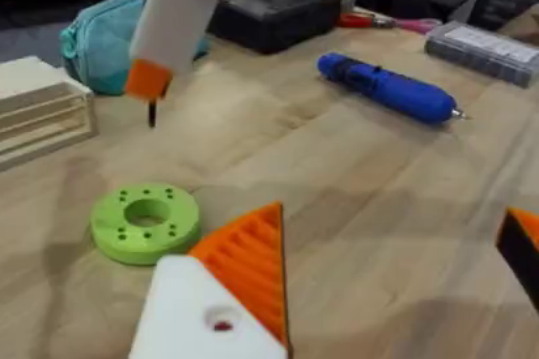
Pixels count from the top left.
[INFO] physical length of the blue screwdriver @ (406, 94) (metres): 0.211
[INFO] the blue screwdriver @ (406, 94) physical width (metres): 0.045
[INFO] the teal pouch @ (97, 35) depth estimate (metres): 0.558
